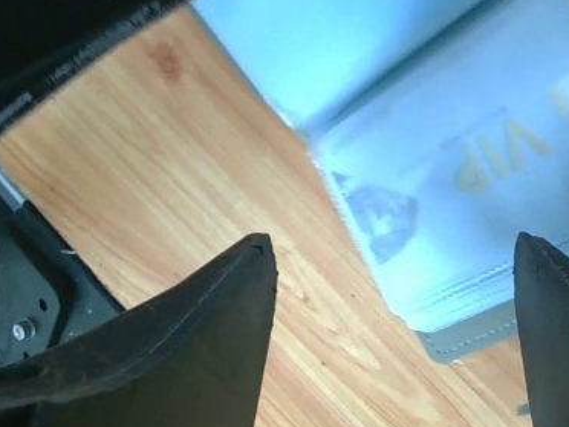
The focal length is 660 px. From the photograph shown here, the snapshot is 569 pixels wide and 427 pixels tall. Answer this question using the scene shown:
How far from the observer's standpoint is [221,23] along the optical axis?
0.198m

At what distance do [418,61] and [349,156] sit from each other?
0.116 feet

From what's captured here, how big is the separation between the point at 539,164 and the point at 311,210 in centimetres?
8.5

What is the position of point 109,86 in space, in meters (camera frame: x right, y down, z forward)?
(-0.068, -0.051, 0.273)

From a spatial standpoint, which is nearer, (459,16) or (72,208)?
(459,16)

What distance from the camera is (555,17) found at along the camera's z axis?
146 mm

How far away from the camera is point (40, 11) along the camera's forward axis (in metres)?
0.129

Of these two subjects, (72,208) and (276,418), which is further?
(72,208)

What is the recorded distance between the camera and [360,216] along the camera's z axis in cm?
19.3

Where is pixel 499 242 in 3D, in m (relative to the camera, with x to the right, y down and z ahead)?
(0.058, 0.008, 0.171)

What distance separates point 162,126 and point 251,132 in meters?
0.045

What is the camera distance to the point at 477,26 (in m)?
0.158

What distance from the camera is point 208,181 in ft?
0.824

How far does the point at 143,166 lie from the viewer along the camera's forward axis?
0.273 metres

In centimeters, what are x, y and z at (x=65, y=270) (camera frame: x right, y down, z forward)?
(-9.9, 2.5, 32.6)

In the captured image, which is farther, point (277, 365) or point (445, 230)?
point (277, 365)

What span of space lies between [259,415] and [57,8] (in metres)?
0.186

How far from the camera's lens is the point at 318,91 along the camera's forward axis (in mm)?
188

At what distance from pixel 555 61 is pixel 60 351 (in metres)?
0.122

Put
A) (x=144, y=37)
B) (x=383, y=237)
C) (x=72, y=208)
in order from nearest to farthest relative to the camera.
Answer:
(x=383, y=237) → (x=144, y=37) → (x=72, y=208)

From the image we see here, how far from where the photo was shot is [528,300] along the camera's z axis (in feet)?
0.403

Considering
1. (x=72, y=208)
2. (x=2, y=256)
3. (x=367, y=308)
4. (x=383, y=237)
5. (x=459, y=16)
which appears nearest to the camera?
(x=459, y=16)

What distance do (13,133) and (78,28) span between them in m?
0.211
